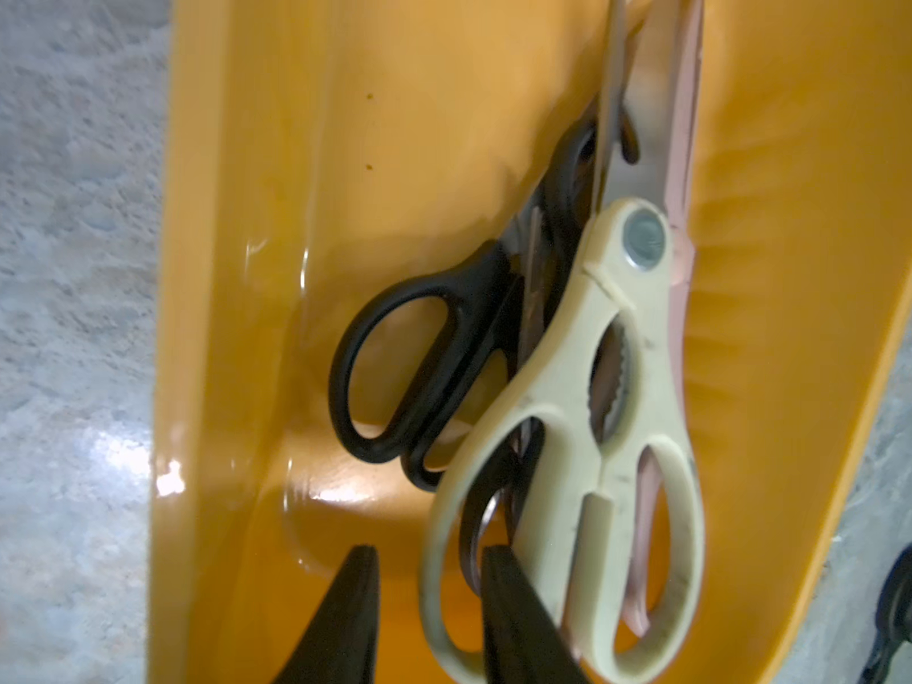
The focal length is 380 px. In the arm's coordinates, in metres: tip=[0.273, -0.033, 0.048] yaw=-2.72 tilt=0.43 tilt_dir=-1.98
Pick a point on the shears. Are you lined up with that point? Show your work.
Shears: pixel (618, 366)
Going straight down, the gripper lands at: (394, 489)
Error right in the image ≈ 0.053 m
Error up in the image ≈ 0.043 m
Image right, in the arm's axes = (cos(yaw), sin(yaw)) = (cos(-2.72), sin(-2.72)) = (-0.912, -0.409)
Image up, in the arm's axes = (-sin(yaw), cos(yaw)) = (0.409, -0.912)
Move = error right · image right + error up · image up = 0.053 · (-0.912, -0.409) + 0.043 · (0.409, -0.912) = (-0.031, -0.061) m
Goal = tip + move = (0.273, -0.033) + (-0.031, -0.061) = (0.242, -0.094) m
Length of the move = √((-0.031)² + (-0.061)²) = 0.068 m
Lined up (within 0.02 m)? 0.068 ≥ 0.02, so no
